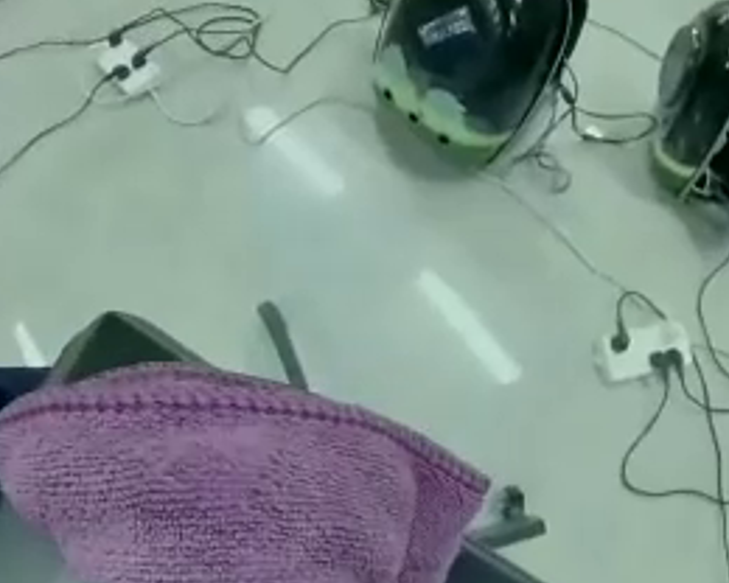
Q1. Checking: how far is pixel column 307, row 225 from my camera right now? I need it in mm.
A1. 828 millimetres

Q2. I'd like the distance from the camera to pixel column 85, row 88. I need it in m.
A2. 0.901 metres

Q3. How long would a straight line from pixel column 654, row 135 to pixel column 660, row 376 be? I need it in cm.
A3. 54.0 centimetres

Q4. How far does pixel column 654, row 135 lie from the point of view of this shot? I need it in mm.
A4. 899 millimetres

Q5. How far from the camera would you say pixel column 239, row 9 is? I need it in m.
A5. 1.003 metres

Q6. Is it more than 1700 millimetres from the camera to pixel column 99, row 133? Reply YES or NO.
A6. NO

